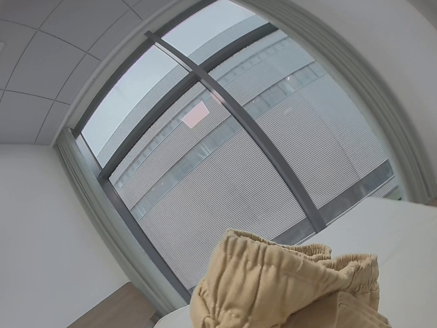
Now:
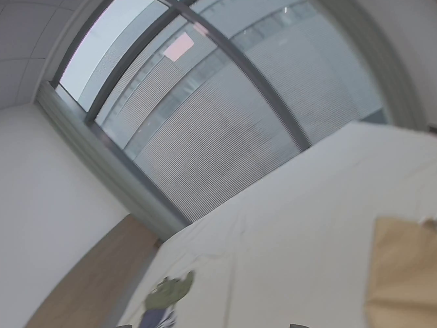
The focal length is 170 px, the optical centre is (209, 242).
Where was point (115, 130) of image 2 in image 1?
[127, 189]
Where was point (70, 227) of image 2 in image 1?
[63, 288]
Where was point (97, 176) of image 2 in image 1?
[101, 237]
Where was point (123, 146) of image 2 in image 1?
[131, 207]
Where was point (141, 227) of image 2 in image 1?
[139, 298]
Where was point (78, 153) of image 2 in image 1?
[86, 209]
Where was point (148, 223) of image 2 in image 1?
[147, 295]
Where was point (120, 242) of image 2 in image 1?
[114, 313]
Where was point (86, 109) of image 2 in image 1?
[102, 165]
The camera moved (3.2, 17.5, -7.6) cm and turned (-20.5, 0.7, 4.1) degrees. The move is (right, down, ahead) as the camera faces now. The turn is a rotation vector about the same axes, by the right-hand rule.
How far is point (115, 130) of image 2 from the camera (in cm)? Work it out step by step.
In image 1: (127, 189)
Lens distortion: too large to triangulate
Estimated depth ≈ 144.5 cm
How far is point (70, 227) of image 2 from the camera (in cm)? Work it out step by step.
In image 1: (63, 288)
Lens distortion: too large to triangulate
Estimated depth ≈ 115.8 cm
